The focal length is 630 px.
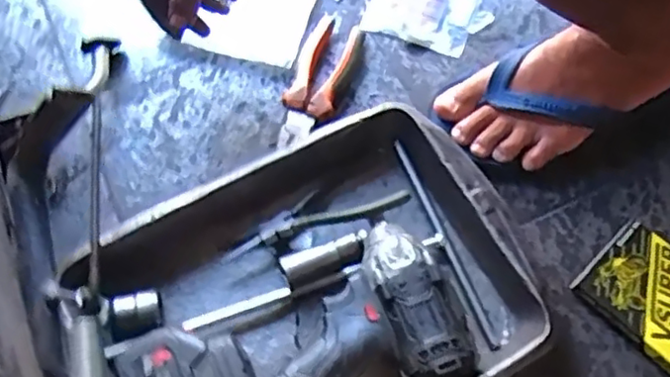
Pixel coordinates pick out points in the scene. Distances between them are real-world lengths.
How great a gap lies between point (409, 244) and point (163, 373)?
0.203 metres

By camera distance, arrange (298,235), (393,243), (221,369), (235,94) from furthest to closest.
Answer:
1. (235,94)
2. (298,235)
3. (393,243)
4. (221,369)

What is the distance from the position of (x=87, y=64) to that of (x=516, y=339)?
1.569 feet

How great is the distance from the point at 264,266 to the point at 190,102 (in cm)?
18.4

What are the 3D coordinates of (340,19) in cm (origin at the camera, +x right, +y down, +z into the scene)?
(0.6, -17.6, 66.0)

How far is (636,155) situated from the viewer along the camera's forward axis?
58.5 centimetres

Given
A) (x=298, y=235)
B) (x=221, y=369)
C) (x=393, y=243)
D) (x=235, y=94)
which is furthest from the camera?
(x=235, y=94)

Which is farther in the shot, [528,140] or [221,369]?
[528,140]

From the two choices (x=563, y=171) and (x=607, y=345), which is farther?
(x=563, y=171)

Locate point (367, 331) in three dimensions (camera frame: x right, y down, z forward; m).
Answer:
(0.024, 0.107, 0.474)

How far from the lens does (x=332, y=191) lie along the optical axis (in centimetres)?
57.7

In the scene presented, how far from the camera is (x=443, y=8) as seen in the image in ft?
2.135

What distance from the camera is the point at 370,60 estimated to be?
63.6 cm

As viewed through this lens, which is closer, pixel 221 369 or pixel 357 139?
pixel 221 369

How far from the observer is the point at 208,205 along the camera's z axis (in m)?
0.538

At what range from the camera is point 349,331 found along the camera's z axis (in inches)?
18.74

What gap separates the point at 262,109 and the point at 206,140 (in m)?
0.062

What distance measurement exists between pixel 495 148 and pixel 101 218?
0.359m

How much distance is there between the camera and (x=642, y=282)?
0.518 m

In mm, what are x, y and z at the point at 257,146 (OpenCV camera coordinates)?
(-72, -39, 593)

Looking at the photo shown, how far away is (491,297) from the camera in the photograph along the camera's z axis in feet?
1.743

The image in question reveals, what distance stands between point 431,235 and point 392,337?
116 mm

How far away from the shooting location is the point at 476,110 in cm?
57.5
